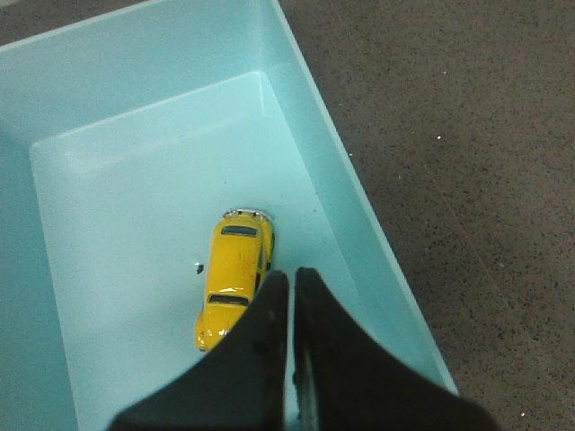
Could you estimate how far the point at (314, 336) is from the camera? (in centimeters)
Roughly 7.9 centimeters
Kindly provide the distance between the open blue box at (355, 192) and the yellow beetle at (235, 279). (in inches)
Roughly 4.0 inches
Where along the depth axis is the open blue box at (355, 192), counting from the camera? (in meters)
Roughly 0.259 meters
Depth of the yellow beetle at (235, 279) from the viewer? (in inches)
Roughly 11.7 inches
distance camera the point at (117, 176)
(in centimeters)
Roughly 36.7 centimeters
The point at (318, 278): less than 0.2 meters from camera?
Yep
